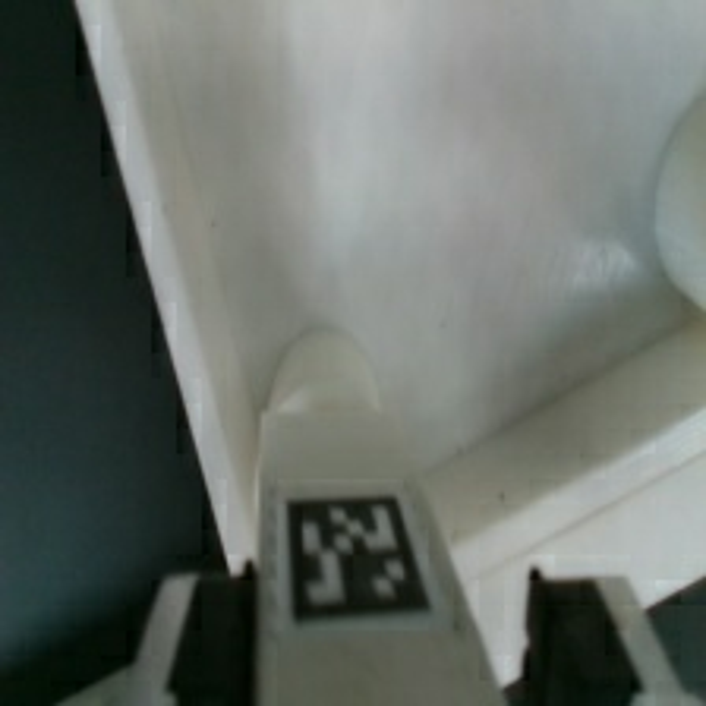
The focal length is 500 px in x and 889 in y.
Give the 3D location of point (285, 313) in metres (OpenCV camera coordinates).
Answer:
(-0.020, -0.005, 0.140)

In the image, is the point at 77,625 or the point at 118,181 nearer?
the point at 118,181

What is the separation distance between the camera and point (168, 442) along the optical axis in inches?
5.71

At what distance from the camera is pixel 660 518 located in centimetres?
12.9

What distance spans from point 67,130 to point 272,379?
0.209 ft

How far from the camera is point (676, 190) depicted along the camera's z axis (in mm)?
130

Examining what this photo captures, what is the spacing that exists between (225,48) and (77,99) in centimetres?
3.9

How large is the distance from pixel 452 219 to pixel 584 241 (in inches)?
1.50

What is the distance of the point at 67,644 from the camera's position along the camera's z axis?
0.155 meters

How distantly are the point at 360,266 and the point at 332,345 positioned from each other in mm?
15

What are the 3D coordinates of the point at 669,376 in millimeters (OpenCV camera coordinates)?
(86, 5, 138)

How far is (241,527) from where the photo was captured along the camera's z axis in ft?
0.394

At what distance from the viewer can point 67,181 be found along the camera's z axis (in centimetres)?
13.1

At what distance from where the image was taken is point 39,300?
5.35 inches

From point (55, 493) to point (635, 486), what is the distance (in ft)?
0.526

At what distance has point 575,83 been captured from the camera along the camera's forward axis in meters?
0.133

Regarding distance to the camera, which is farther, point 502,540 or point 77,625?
point 77,625

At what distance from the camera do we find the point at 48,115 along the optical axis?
0.128 metres

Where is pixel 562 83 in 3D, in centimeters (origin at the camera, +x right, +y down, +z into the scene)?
(5.4, -4.0, 13.3)

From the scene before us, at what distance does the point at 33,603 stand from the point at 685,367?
0.638ft
